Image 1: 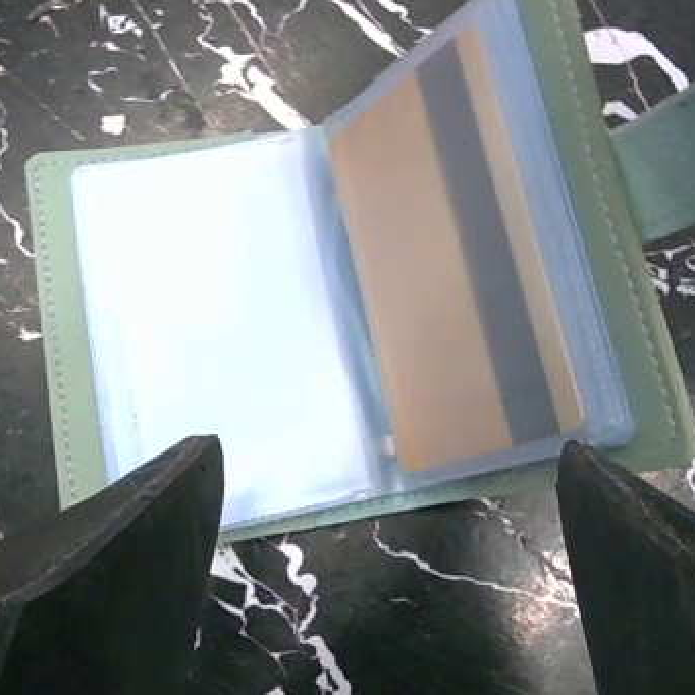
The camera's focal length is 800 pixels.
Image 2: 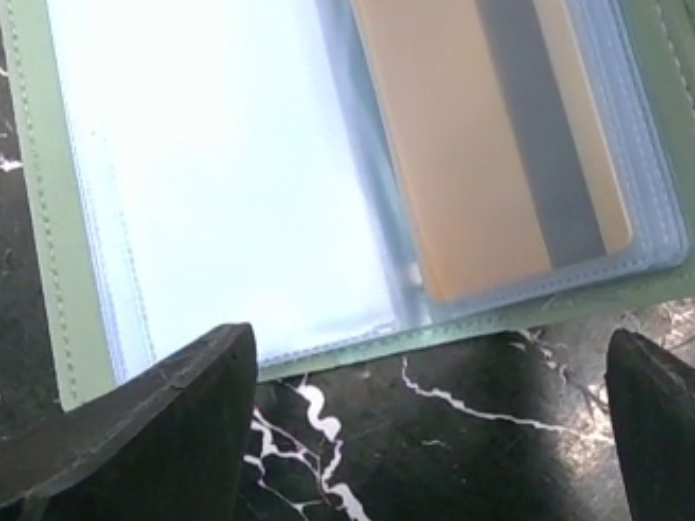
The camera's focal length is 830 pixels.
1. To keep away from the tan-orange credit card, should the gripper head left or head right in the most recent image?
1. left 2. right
1
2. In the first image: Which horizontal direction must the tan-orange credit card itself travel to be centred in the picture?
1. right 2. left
2
